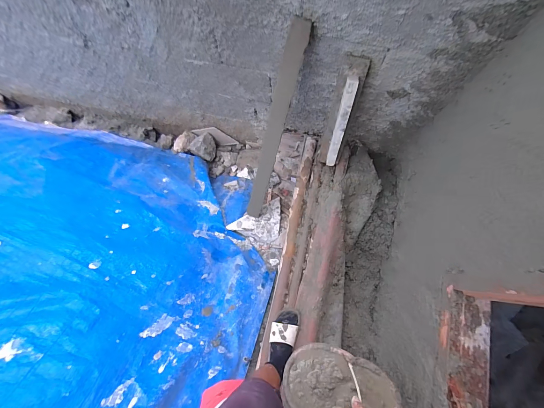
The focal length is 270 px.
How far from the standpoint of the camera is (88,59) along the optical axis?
126.6cm

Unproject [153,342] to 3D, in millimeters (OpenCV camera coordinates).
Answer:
(-434, 506, 990)

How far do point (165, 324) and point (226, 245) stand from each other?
0.493 m

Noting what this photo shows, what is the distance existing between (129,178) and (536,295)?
1.542m

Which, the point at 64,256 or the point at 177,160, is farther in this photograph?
the point at 177,160

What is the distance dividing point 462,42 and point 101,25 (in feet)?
4.125

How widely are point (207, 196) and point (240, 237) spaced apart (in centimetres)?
29.9

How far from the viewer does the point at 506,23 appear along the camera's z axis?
70.2 cm

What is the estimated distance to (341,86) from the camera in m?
0.980

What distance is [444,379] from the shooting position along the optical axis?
0.714 m

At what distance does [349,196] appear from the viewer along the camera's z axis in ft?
4.143

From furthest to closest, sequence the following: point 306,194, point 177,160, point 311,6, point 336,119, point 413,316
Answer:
point 177,160
point 306,194
point 336,119
point 413,316
point 311,6

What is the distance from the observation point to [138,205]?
1265mm

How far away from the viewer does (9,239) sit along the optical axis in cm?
94.6

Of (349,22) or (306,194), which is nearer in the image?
(349,22)

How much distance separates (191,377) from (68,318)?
46.6cm

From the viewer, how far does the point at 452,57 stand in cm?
83.9

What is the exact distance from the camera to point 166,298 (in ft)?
3.638

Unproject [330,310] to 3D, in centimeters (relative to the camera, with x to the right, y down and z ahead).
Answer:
(25.3, 46.0, 116.4)

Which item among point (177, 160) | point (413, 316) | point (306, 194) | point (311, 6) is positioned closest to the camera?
point (311, 6)

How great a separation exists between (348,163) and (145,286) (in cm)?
102.4

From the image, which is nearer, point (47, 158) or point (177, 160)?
point (47, 158)

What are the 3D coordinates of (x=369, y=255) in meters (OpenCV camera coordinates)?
(0.482, 0.254, 1.343)
